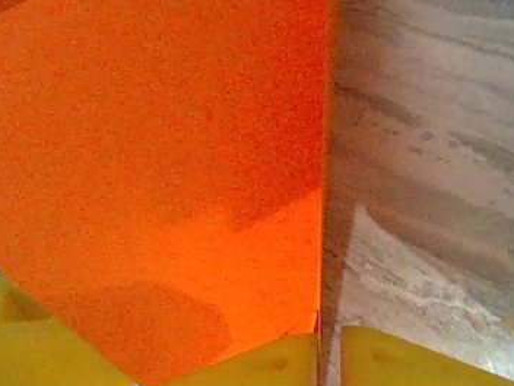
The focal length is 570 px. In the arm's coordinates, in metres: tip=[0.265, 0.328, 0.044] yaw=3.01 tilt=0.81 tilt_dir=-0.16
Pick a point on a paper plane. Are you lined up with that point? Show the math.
Paper plane: at (146, 126)
Where the gripper would land if it went straight down: (432, 282)
Error right in the image: about -0.036 m
Error up in the image: about 0.033 m
Image right, in the arm's axes = (cos(yaw), sin(yaw)) = (cos(3.01), sin(3.01)) = (-0.991, 0.131)
Image up, in the arm's axes = (-sin(yaw), cos(yaw)) = (-0.131, -0.991)
Move = error right * image right + error up * image up = -0.036 * (-0.991, 0.131) + 0.033 * (-0.131, -0.991) = (0.031, -0.037) m
Goal = tip + move = (0.265, 0.328) + (0.031, -0.037) = (0.296, 0.291) m
Length of the move = sqrt(0.031^2 + (-0.037)^2) = 0.048 m
Lined up (within 0.02 m)? 0.048 >= 0.02, so no
